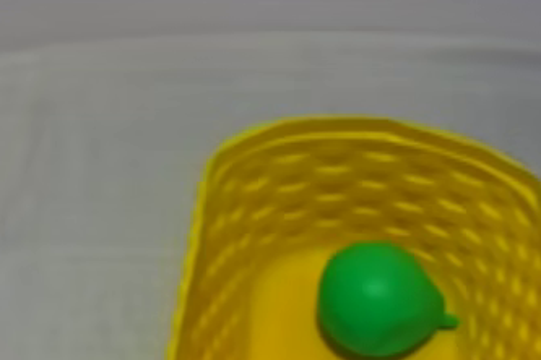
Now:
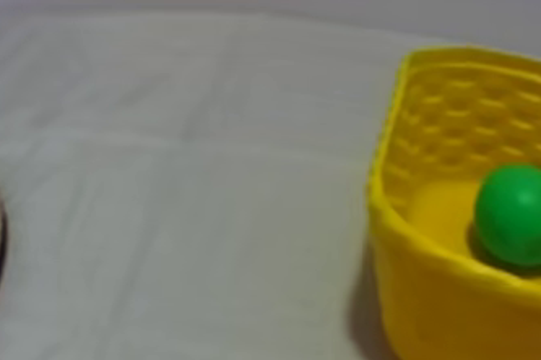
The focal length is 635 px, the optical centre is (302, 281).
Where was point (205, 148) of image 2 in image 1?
[22, 256]
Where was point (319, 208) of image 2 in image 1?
[148, 322]
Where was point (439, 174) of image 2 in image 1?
[282, 248]
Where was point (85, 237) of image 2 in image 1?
out of view
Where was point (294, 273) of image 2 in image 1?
out of view
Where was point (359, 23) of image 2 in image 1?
[194, 23]
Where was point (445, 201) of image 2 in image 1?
[292, 281]
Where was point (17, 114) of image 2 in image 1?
out of view
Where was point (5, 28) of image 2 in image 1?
out of view
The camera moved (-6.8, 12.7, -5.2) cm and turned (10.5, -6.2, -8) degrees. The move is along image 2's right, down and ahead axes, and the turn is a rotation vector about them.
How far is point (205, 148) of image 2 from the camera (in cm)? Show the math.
In image 1: (22, 256)
Lens distortion: too large to triangulate
Depth by eye ≈ 44.0 cm
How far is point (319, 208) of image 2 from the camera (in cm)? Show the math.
In image 1: (148, 322)
Lens distortion: small
With the camera's turn undone = (148, 322) rotated by (-10.5, 6.2, 8) degrees = (204, 422)
Disparity in y = 422 - 208 = 214 px
Pixels from centre = 422 - 281 = 141 px
Depth = (focal length × move down - pixels from centre × move ahead) / disparity = (635 × 12.7 - 141 × (-5.2)) / 214 = (8064.5 - (-733.2)) / 214 = 8797.7 / 214 = 41.1 cm
